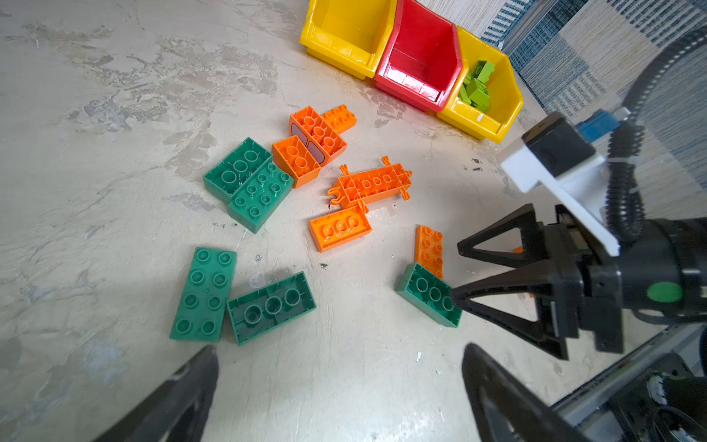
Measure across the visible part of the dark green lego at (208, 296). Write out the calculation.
Actual size ≈ 3.1 cm
Edge pixels: (183, 291), (226, 300)
Size in pixels = √((226 - 183)² + (300 - 291)²) = 44 px
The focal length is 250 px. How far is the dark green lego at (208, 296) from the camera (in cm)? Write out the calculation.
Distance = focal length · actual size / size in pixels = 250 · 3.1 / 44 = 17.6 cm
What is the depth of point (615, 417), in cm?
28.9
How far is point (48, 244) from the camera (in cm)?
18.4
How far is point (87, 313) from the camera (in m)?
0.17
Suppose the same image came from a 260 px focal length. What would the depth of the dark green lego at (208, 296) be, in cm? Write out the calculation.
Distance = focal length · actual size / size in pixels = 260 · 3.1 / 44 = 18.3 cm
